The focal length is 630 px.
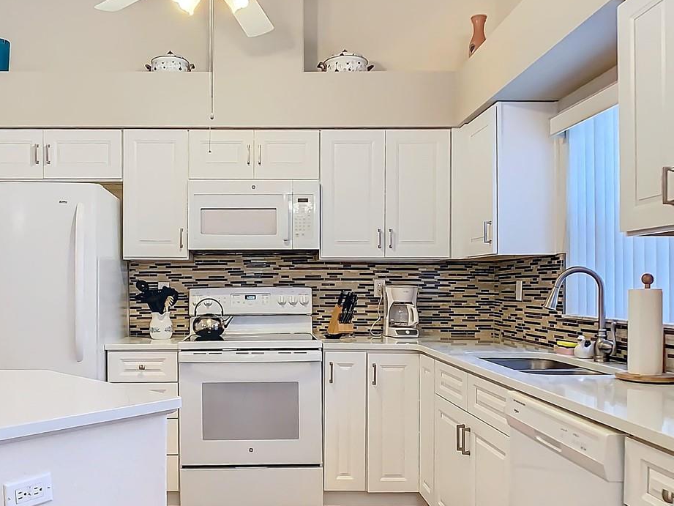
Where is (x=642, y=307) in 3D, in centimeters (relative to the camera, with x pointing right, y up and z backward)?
(92, -17, -209)

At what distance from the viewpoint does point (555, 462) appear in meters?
1.79

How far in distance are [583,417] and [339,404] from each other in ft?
5.73

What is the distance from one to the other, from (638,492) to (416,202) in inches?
93.2

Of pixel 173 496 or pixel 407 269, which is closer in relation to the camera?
pixel 173 496

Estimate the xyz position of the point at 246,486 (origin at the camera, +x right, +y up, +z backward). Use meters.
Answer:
(-0.47, -1.20, -3.16)

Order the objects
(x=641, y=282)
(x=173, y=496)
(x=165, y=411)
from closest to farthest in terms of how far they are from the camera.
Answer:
1. (x=165, y=411)
2. (x=641, y=282)
3. (x=173, y=496)

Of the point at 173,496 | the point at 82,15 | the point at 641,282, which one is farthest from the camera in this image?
the point at 82,15

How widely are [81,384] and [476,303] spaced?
8.92 feet

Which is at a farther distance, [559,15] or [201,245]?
[201,245]

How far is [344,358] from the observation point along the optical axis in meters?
3.32

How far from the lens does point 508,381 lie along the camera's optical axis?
216cm

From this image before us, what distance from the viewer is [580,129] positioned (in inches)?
120

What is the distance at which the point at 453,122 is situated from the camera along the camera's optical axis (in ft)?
12.1

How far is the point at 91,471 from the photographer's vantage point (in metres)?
1.41

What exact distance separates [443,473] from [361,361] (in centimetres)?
69

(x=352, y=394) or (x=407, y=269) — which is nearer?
(x=352, y=394)

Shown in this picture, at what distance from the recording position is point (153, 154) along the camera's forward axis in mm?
3477

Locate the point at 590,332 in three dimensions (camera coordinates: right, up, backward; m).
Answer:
(1.09, -0.36, -2.94)

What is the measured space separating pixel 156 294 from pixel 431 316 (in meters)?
1.66

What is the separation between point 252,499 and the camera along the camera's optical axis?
3149 millimetres

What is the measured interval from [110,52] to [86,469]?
3108 millimetres

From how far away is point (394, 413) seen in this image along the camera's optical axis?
3315 mm
